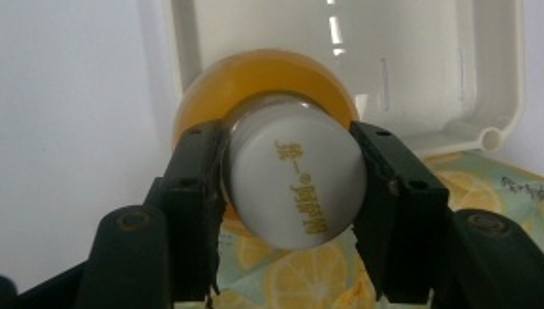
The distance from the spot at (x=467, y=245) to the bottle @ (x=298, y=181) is 0.035 m.
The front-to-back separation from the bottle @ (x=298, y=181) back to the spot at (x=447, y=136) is 0.181 m.
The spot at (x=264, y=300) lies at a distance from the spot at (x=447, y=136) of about 0.162 m.
